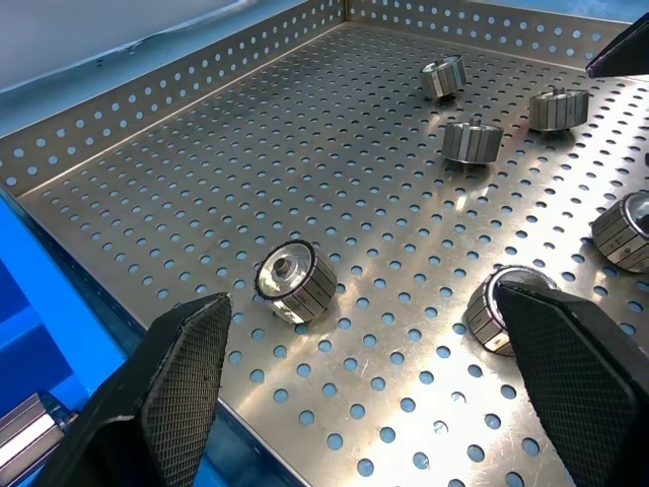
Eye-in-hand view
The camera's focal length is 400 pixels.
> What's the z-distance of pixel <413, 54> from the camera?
Pixel <413, 54> has a depth from the camera of 40.9 centimeters.
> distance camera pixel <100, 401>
From the lens, pixel <100, 401> is about 6.1 centimeters away.
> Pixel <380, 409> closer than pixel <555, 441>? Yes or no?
No.
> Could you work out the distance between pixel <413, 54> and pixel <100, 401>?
Straight-line distance, pixel <413, 54> to pixel <100, 401>: 43.2 centimeters.
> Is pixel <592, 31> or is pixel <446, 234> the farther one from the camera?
Depth comparison of pixel <592, 31> and pixel <446, 234>: the farther is pixel <592, 31>.
